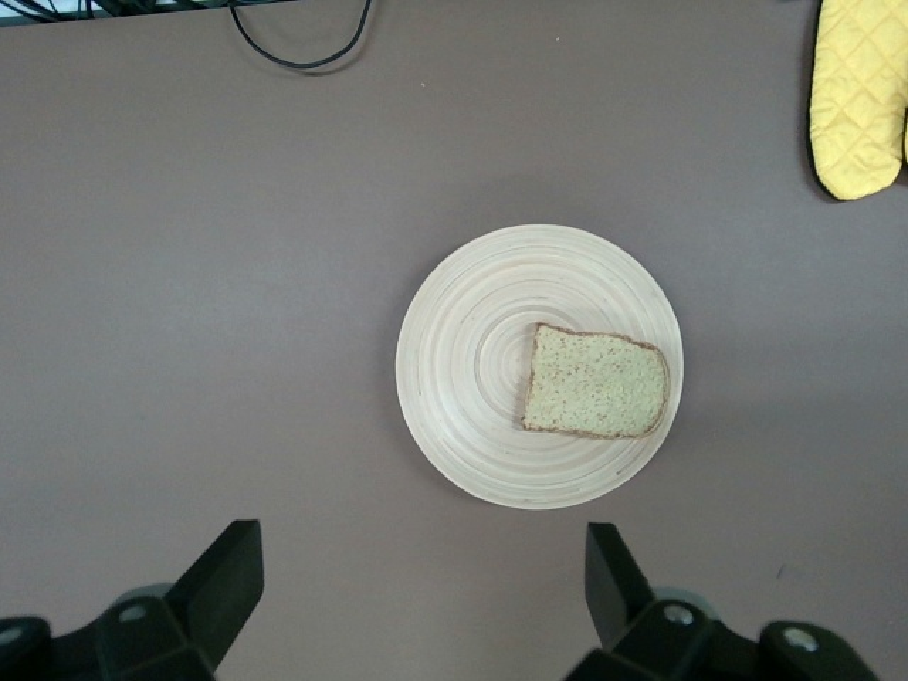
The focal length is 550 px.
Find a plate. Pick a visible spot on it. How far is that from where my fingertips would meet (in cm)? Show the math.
Where the fingertips would meet: at (423, 554), depth ~ 16.4 cm
Plate: at (464, 344), depth ~ 60.0 cm
Forward = object depth - fingertip depth = 60.0 - 16.4 = 43.6 cm
Right of the fingertips ~ 1.7 cm
Down from the fingertips ~ -6.5 cm
Total distance = sqrt(forward**2 + right**2 + down**2) = sqrt(43.6**2 + 1.7**2 + (-6.5)**2) = 44.1 cm
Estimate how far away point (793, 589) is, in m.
0.624
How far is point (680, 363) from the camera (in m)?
0.575
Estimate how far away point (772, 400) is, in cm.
61.6
